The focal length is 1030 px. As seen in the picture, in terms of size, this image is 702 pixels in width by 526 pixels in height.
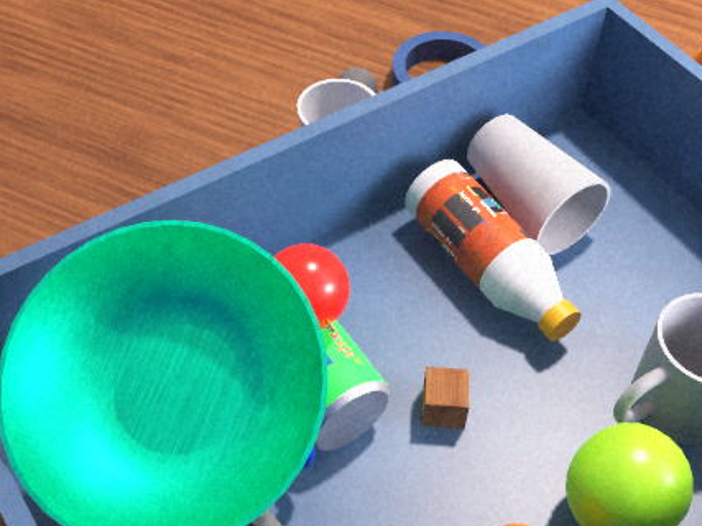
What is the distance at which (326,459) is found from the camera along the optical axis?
72.0 centimetres

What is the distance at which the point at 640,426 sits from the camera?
661mm

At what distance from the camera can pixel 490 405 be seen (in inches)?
29.51

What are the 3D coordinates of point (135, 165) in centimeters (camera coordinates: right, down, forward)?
(-18.5, -8.5, 89.1)

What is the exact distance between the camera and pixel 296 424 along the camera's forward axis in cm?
60.3

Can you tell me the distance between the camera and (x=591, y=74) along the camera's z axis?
35.91 inches

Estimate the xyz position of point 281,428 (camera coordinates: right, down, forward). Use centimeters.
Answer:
(-4.0, 9.7, 61.2)

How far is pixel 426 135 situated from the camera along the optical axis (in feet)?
2.73

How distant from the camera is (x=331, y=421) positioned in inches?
26.90

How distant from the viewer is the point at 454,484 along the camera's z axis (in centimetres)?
71.1

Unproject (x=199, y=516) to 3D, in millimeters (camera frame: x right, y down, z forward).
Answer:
(-85, 143, 595)

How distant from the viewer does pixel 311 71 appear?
97.2cm
